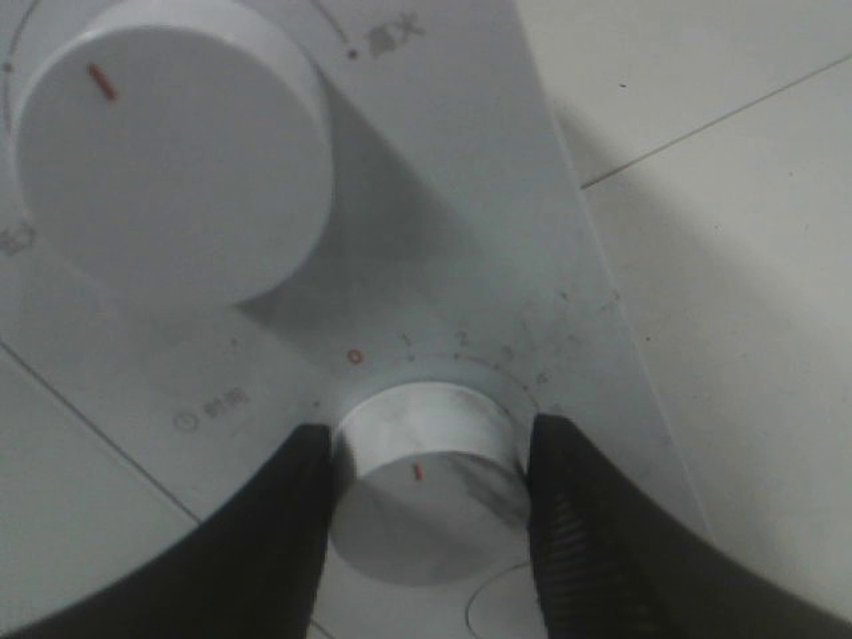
### What does the timer dial measure across?
[A] 110 millimeters
[B] 16 millimeters
[C] 58 millimeters
[D] 31 millimeters
[D] 31 millimeters

